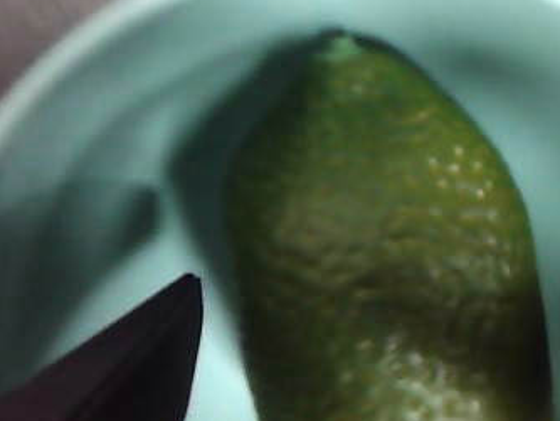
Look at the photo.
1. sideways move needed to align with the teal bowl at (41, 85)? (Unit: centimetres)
4.6 centimetres to the left
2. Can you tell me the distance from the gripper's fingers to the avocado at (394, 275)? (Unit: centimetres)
1.8 centimetres
